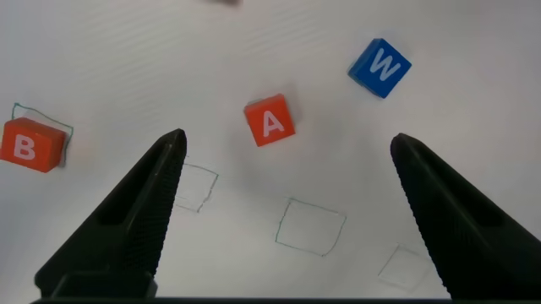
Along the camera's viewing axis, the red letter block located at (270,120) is 19.3 cm out.
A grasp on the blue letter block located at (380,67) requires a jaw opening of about 3.2 cm.
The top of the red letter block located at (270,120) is 1.6 cm above the table.
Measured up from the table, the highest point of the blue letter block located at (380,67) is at 1.6 cm.
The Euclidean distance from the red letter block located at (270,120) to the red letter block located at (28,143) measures 16.7 cm.
